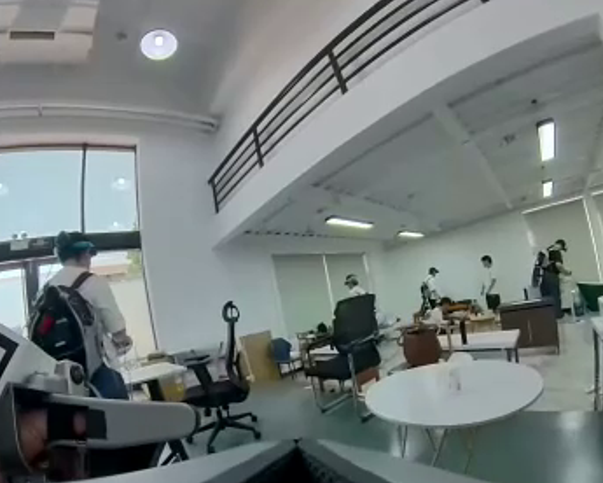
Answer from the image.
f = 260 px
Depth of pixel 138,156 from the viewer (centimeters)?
448cm.

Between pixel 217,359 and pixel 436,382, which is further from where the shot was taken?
Pixel 217,359.

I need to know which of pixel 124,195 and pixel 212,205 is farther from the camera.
Pixel 212,205.

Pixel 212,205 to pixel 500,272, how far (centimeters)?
621cm.

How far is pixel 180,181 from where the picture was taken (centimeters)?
483cm.

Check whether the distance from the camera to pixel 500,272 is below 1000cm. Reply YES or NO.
YES.

